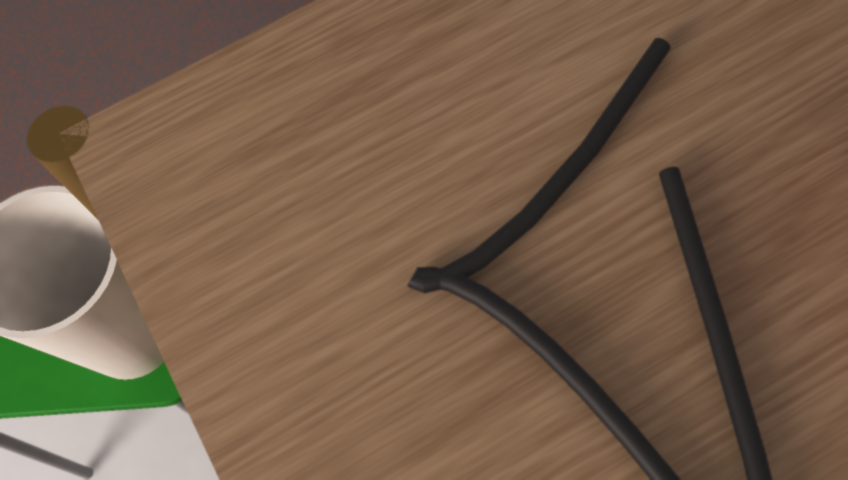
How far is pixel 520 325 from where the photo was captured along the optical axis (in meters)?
0.238

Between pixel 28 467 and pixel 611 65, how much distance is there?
2.020ft

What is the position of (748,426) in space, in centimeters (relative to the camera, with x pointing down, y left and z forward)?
(4.5, -7.9, 22.3)

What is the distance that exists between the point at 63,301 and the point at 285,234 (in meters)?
0.259

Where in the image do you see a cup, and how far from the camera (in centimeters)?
[61,279], 46.6 centimeters

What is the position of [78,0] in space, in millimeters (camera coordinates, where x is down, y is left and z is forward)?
(-500, 721, 1922)

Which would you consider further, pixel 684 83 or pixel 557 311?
pixel 684 83

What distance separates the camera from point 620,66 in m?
0.273

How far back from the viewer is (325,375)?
24.4 centimetres

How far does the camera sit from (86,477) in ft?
2.303

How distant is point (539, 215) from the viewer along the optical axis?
0.825 ft

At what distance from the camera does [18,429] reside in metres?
0.728

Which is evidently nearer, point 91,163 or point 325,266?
point 325,266

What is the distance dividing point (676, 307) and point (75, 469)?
56.5 cm

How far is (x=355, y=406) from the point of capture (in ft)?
0.786

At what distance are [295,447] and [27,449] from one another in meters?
0.449

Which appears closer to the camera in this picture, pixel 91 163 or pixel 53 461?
pixel 91 163

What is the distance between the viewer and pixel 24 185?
1.755 meters
